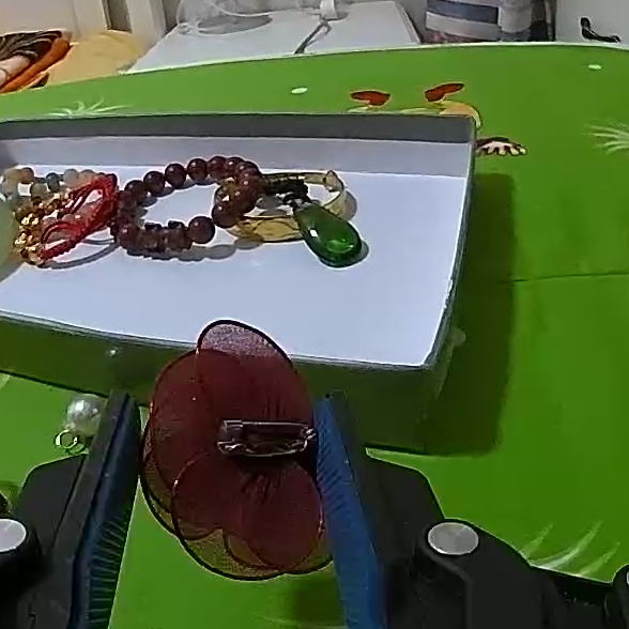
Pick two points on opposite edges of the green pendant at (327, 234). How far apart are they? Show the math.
True size ≈ 3.2 cm
Edge pixels: (301, 208), (355, 262)
Apparent size = √((355 − 301)² + (262 − 208)²) = 76 px
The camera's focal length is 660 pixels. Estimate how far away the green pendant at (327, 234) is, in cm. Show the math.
Depth = focal length × true size / apparent size = 660 × 3.2 / 76 = 27.8 cm
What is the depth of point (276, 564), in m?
0.108
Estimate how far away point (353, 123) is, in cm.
31.5
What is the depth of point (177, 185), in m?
0.340
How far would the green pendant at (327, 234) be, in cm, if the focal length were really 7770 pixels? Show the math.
Depth = focal length × true size / apparent size = 7770 × 3.2 / 76 = 327.2 cm
